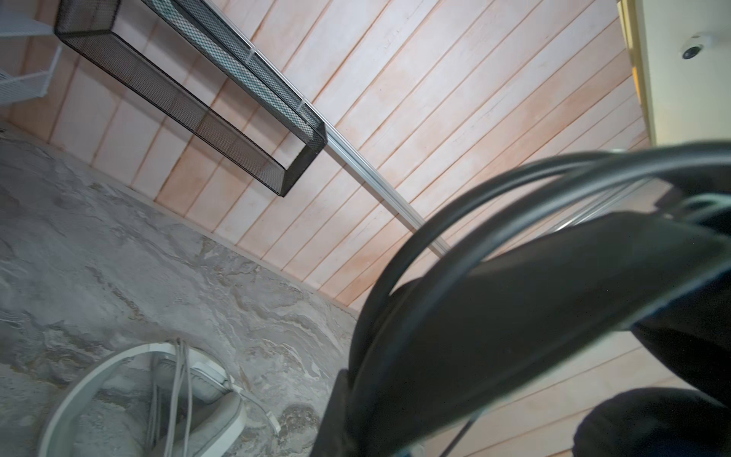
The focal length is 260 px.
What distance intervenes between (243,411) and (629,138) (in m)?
1.076

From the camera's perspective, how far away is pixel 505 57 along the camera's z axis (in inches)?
21.54

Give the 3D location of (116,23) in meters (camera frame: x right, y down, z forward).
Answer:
(-0.394, -0.325, 0.418)

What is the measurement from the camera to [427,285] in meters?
0.063

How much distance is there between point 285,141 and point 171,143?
0.231 m

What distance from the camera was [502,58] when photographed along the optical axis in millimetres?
547

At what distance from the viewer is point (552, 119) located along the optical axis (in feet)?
2.096

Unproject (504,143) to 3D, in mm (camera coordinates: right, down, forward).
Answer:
(377, -220, 659)

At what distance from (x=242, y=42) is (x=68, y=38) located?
212mm

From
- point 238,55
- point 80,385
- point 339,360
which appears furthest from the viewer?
point 339,360

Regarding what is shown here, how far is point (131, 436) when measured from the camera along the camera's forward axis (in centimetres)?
34.0

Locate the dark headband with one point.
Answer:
(515, 317)

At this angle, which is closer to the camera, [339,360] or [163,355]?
[163,355]

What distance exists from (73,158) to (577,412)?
4.013 feet

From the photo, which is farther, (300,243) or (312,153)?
(300,243)

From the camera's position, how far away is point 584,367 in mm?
651

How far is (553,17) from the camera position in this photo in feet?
1.704

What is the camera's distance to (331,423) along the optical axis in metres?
0.070
